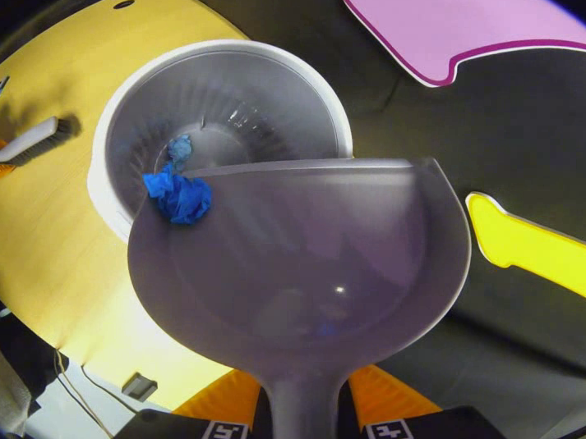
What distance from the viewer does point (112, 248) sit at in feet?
1.180

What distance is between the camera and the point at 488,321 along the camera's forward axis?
439 millimetres

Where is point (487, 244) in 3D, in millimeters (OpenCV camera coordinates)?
(289, 35, 312)

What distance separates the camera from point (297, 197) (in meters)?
0.177

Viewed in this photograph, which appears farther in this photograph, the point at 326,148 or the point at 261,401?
the point at 326,148

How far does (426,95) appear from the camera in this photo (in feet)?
0.732

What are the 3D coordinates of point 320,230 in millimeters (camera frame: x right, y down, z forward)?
(18, 9, 173)

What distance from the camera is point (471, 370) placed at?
43.2 cm

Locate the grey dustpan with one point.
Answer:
(308, 270)

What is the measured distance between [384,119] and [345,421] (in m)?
0.355

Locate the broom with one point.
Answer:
[29, 141]

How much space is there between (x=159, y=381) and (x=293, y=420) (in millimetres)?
511

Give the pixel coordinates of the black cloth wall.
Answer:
(514, 122)

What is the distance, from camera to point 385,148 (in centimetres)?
36.2

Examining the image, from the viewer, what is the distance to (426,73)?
0.627 ft

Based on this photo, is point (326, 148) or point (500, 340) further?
point (500, 340)

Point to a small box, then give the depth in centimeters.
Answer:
(136, 387), 35.6 centimeters

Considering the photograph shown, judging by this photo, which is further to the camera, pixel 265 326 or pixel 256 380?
pixel 265 326

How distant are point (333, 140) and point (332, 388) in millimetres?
252

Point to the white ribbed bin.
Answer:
[123, 147]

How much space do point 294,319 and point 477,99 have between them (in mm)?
263

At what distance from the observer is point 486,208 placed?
0.889 ft

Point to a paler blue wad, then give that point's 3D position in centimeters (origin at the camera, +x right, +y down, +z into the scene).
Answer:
[178, 147], at (-13.2, -9.7, 27.4)
